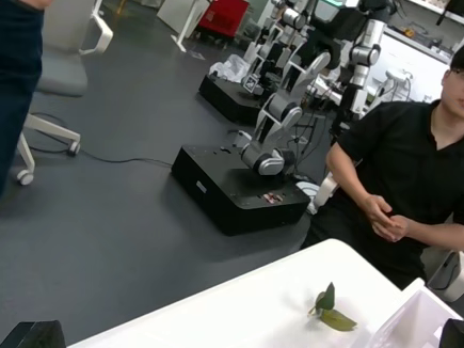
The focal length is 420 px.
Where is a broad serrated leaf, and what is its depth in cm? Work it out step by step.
Position in the image: (333, 319)
Edge pixels: (322, 312), (351, 330)
Apparent size = √((351 − 322)² + (330 − 312)²) = 34 px
Real size ≈ 6.1 cm
Distance from the camera = focal length × real size ÷ apparent size = 420 × 6.1 ÷ 34 = 75.4 cm
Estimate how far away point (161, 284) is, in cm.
173.9
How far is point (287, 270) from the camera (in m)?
0.825
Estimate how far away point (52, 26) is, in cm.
192.3
